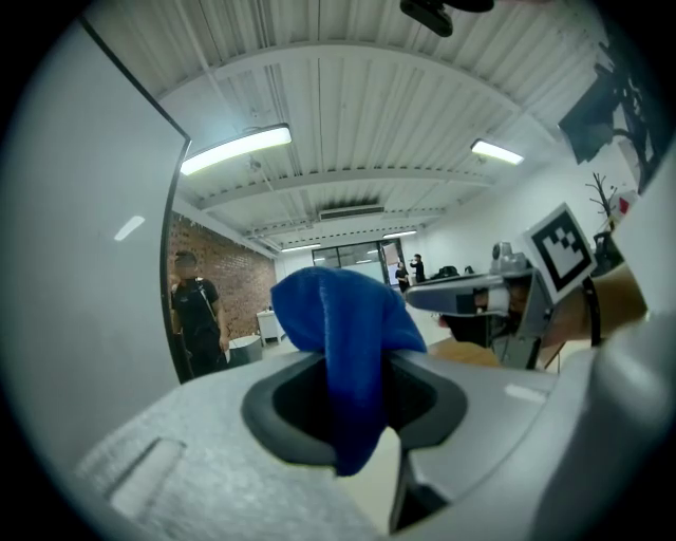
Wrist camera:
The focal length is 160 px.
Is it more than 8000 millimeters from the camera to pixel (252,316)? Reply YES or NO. NO
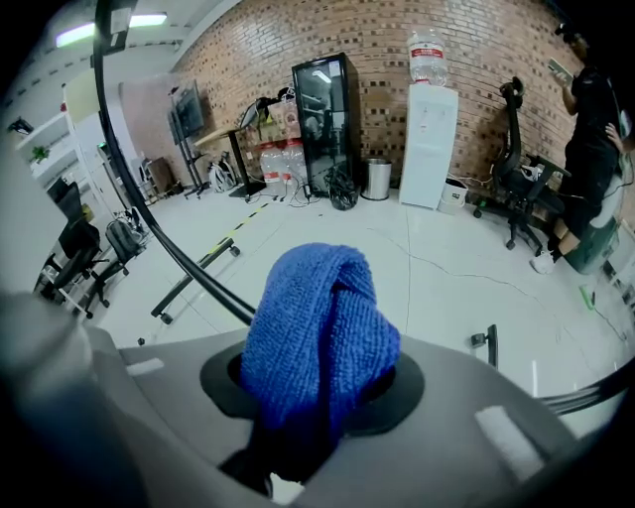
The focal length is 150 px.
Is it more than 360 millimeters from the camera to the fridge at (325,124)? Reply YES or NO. YES
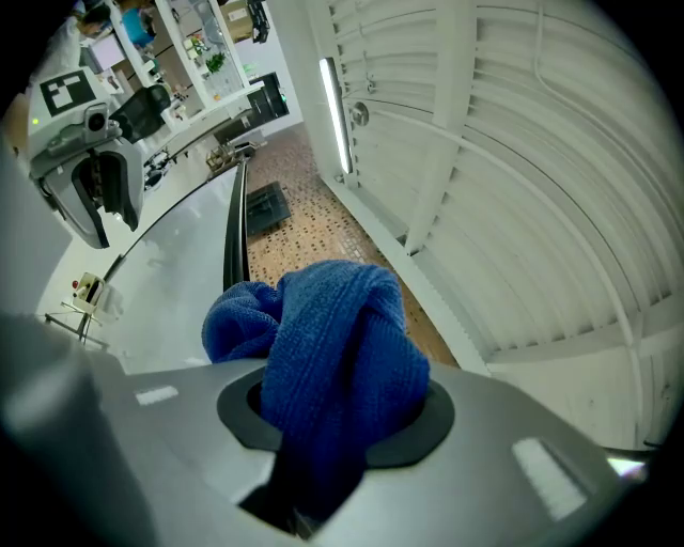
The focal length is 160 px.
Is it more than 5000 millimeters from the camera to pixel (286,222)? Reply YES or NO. NO
